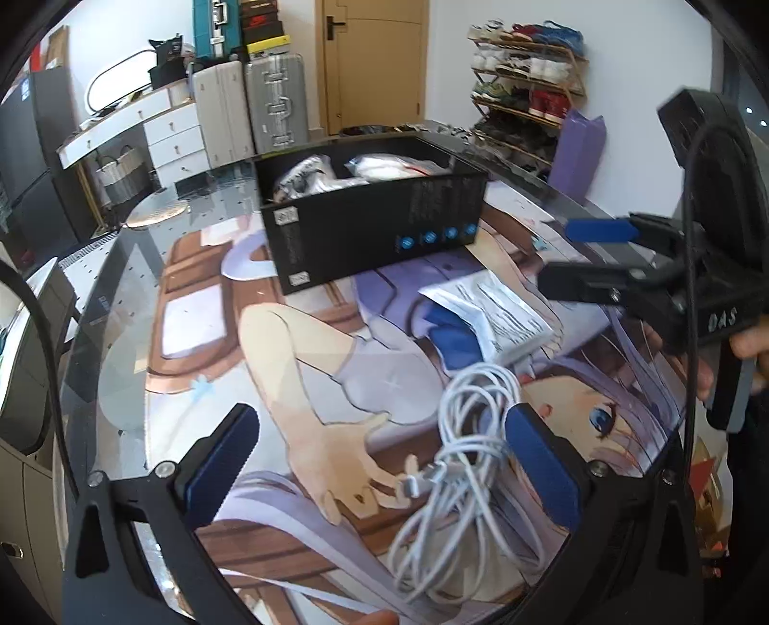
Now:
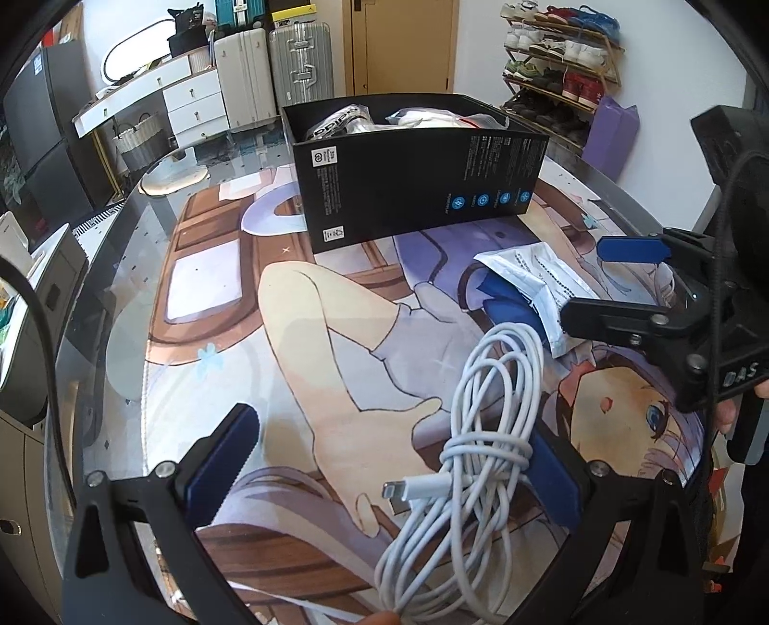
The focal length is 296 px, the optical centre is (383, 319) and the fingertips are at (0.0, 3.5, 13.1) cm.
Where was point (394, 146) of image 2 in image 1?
[346, 202]
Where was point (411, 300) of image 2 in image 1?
[365, 332]
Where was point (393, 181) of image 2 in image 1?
[347, 231]
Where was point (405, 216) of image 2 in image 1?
[360, 259]
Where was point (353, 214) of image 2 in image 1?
[315, 262]
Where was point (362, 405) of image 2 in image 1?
[324, 419]
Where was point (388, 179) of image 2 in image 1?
[342, 230]
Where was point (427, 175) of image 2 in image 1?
[376, 223]
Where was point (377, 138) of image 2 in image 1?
[331, 197]
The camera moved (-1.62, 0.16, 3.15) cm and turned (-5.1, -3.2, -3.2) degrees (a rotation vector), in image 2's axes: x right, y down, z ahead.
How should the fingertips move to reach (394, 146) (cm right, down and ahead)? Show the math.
Match in image 1: (346, 202)
Lens distortion: too large to triangulate
Depth ≈ 14.1 cm
Right of the camera ≈ 0.6 cm
Down from the camera ≈ -9.4 cm
From the fingertips = (right, down, depth) - fingertips = (0.6, -9.4, 14.1) - (0.0, 3.5, 13.1) = (0.6, -12.9, 1.0) cm
Would the fingertips close on that exact spot? no
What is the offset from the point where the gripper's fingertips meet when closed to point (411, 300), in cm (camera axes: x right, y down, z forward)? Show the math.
Match in image 1: (365, 332)
Lens distortion: small
With the camera's turn undone = (365, 332) rotated by (5.1, 3.2, 3.2) degrees = (382, 305)
Parallax in x = 382 - 411 = -29 px
Pixels from centre = 382 - 383 = -1 px
Depth = (focal length · move right - pixels from centre · move ahead) / parallax = (296 · (-1.62) - (-1) · 3.15) / (-29) = (-479.52 - (-3.15)) / (-29) = -476.37 / (-29) = 16.4 cm
Right of the camera = (x - centre x) · depth / focal length = (411 - 383) · 16.4 / 296 = 1.6 cm
Down from the camera = (y - centre y) · depth / focal length = (300 - 319) · 16.4 / 296 = -1.1 cm
From the fingertips = (right, down, depth) - fingertips = (1.6, -1.1, 16.4) - (0.0, 3.5, 13.1) = (1.6, -4.6, 3.3) cm
Would the fingertips close on that exact spot? no
